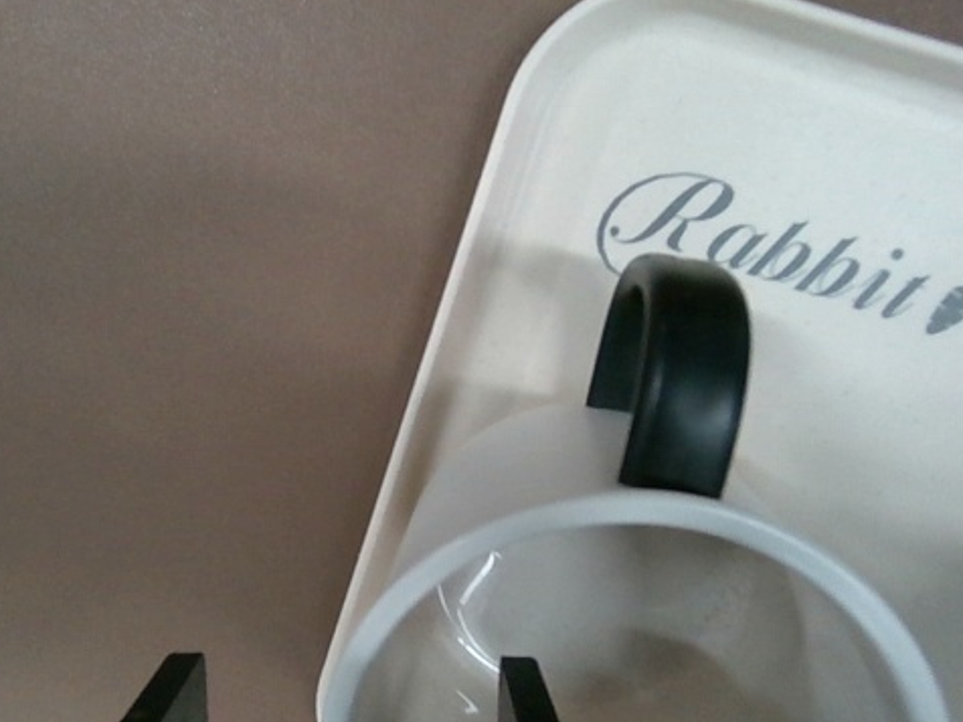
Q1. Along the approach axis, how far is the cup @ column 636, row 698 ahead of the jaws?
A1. Around 4.2 centimetres.

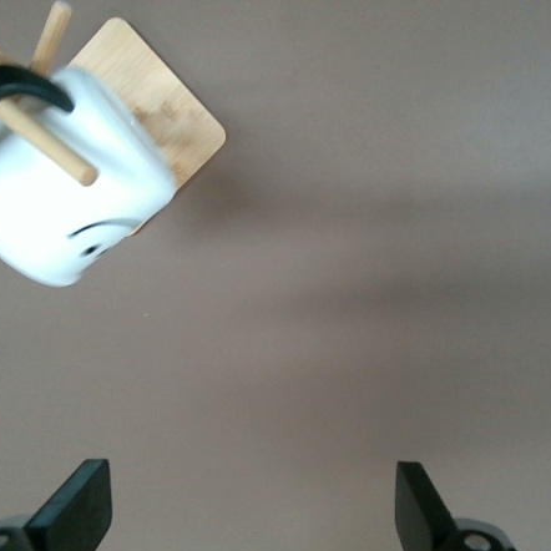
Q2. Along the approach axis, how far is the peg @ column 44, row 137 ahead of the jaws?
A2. Around 5.1 centimetres.

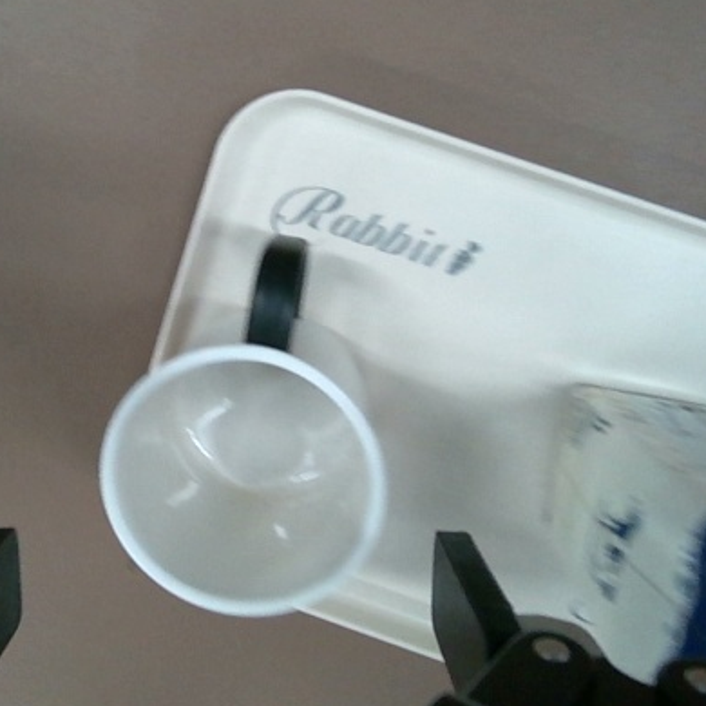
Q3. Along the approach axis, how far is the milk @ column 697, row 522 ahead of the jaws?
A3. Around 3.3 centimetres.

